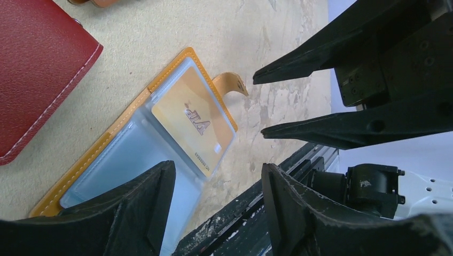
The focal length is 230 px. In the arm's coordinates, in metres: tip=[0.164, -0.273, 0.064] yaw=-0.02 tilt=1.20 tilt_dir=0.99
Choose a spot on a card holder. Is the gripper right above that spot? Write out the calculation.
Card holder: at (177, 126)
Where the gripper would land: (161, 162)
Offset right in the image ≈ 0.003 m
Offset up in the image ≈ 0.028 m
Image right, in the arm's axes = (cos(yaw), sin(yaw)) = (cos(-0.02), sin(-0.02)) = (1.000, -0.020)
Image up, in the arm's axes = (-sin(yaw), cos(yaw)) = (0.020, 1.000)
Move = offset right × image right + offset up × image up = 0.003 × (1.000, -0.020) + 0.028 × (0.020, 1.000) = (0.004, 0.028) m
Goal = tip + move = (0.164, -0.273) + (0.004, 0.028) = (0.168, -0.245) m
Distance to move = √(0.004² + 0.028²) = 0.028 m
Lined up (within 0.02 m)? 0.028 ≥ 0.02, so no
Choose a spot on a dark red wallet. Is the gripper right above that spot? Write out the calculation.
Dark red wallet: at (51, 50)
Where the gripper would land: (161, 162)
Offset right in the image ≈ -0.083 m
Offset up in the image ≈ 0.056 m
Image right, in the arm's axes = (cos(yaw), sin(yaw)) = (cos(-0.02), sin(-0.02)) = (1.000, -0.020)
Image up, in the arm's axes = (-sin(yaw), cos(yaw)) = (0.020, 1.000)
Move = offset right × image right + offset up × image up = -0.083 × (1.000, -0.020) + 0.056 × (0.020, 1.000) = (-0.082, 0.058) m
Goal = tip + move = (0.164, -0.273) + (-0.082, 0.058) = (0.082, -0.215) m
Distance to move = √((-0.082)² + 0.058²) = 0.100 m
Lined up (within 0.02 m)? 0.100 ≥ 0.02, so no
